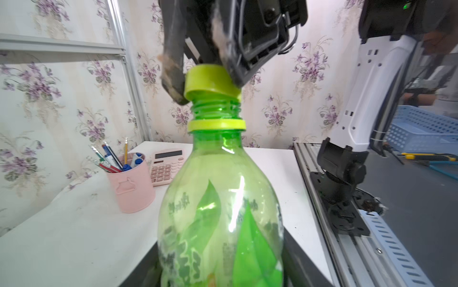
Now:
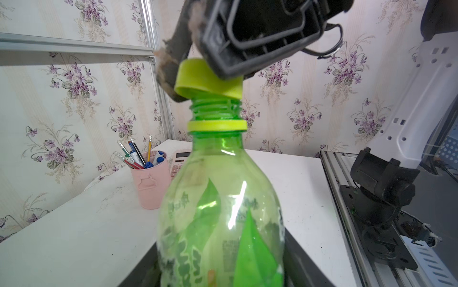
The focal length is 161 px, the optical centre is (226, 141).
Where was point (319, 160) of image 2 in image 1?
[292, 151]
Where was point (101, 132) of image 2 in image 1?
[69, 137]
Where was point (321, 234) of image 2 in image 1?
[295, 216]
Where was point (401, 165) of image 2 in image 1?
[353, 150]
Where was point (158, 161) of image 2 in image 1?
[136, 163]
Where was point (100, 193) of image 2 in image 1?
[73, 202]
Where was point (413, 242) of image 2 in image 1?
[367, 213]
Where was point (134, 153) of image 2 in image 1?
[110, 157]
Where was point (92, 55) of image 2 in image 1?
[53, 53]
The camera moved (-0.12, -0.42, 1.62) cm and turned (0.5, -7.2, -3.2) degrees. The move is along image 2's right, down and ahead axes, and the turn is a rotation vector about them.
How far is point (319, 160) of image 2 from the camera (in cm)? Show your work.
Same point in image 1: (292, 151)
Lens distortion: small
With the camera's turn undone = (292, 151) rotated by (-0.5, 7.2, 3.2) degrees = (316, 158)
Parallax in x = 316 - 319 = -3 px, too small to triangulate
Depth by eye ≈ 59.8 cm
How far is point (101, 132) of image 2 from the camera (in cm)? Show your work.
Same point in image 1: (69, 137)
Lens distortion: small
With the camera's turn undone = (69, 137) rotated by (-0.5, 7.2, 3.2) degrees = (105, 131)
Parallax in x = 105 - 101 = 4 px, too small to triangulate
Depth by eye ≈ 57.1 cm
